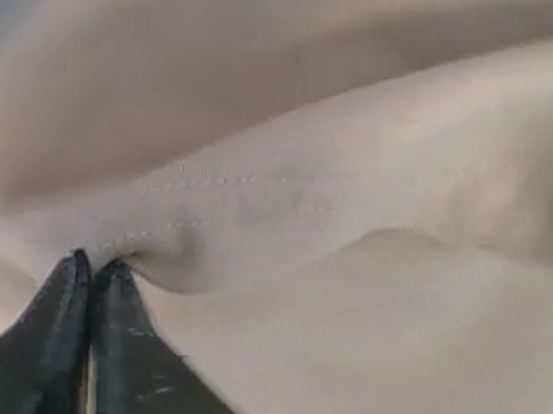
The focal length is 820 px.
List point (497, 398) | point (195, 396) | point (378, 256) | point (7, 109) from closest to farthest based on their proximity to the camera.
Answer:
point (195, 396) → point (7, 109) → point (378, 256) → point (497, 398)

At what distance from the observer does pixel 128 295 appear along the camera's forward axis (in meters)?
0.122

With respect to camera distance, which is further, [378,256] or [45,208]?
[378,256]

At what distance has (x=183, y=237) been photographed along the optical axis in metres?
0.194

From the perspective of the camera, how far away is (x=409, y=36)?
20.6cm

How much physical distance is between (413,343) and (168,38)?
4.19 inches

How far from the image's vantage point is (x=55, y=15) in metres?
0.184

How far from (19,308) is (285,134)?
8.0cm

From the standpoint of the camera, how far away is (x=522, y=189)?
0.730 ft

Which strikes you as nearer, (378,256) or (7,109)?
(7,109)

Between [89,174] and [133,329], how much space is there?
9.9 cm

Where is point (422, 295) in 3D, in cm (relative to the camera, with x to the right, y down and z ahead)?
(3.7, 2.3, 22.7)

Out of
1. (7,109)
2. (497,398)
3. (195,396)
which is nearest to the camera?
(195,396)

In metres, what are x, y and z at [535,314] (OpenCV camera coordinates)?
(0.069, 0.029, 0.237)

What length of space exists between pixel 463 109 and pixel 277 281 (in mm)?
61

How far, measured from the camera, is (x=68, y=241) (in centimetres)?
19.6

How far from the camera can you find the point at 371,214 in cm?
20.9

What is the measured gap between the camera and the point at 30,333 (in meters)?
0.102

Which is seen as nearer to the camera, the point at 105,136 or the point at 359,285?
the point at 105,136

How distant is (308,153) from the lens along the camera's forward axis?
199 millimetres

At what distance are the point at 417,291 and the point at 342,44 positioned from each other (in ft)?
0.226

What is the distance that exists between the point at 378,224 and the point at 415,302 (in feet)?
0.091

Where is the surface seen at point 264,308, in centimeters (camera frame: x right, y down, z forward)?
(-0.4, 2.6, 21.7)
